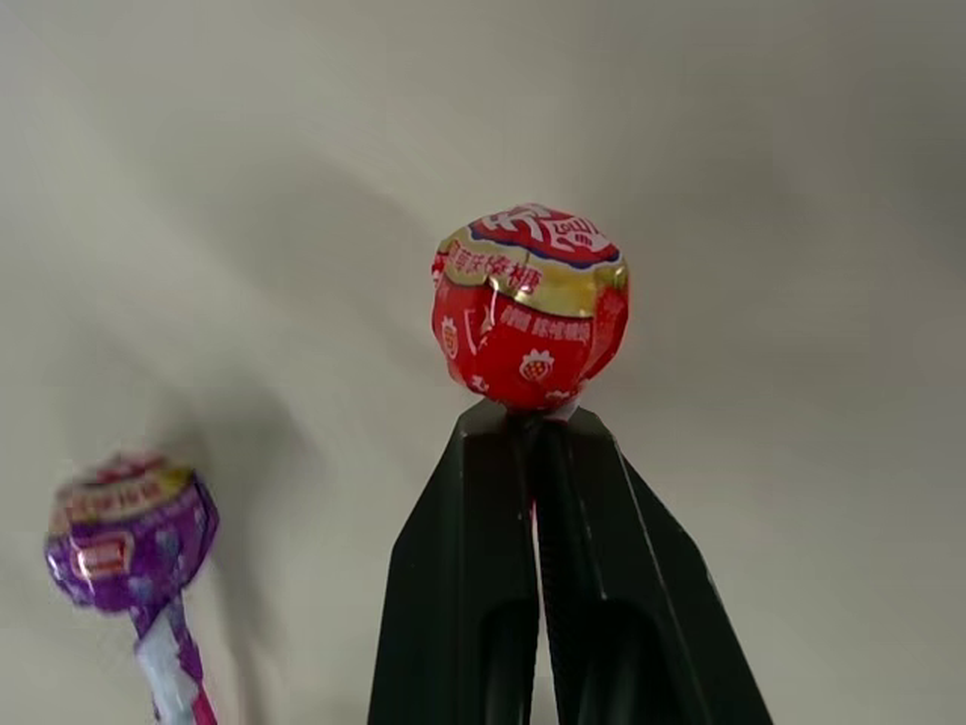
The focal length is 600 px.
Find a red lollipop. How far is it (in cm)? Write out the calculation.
Pixel: (532, 308)
Edge pixels: (433, 307), (628, 307)
Apparent size = 628 - 433 = 195 px
Real size ≈ 2.7 cm
Depth = focal length · real size / apparent size = 600 · 2.7 / 195 = 8.3 cm
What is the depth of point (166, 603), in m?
0.123
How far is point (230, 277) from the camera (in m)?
0.121
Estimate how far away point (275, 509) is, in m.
0.130
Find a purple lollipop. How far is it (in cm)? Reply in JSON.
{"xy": [129, 530], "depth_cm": 12.0}
